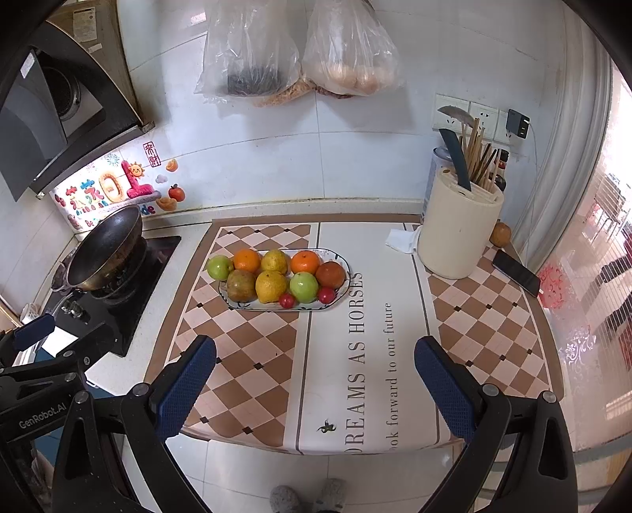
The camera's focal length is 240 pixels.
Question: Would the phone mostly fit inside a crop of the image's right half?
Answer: yes

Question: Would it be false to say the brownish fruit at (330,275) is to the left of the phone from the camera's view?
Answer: no

